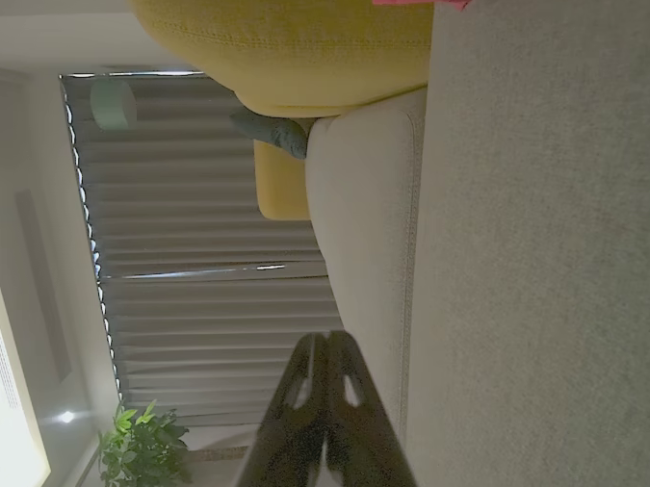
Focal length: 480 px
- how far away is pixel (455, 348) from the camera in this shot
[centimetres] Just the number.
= 29.7
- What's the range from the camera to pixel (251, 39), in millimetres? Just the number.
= 533
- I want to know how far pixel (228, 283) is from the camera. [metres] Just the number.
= 4.092
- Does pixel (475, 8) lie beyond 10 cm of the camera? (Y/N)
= Y.
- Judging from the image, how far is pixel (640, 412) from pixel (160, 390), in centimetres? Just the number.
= 463.6
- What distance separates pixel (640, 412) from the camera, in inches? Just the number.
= 5.8
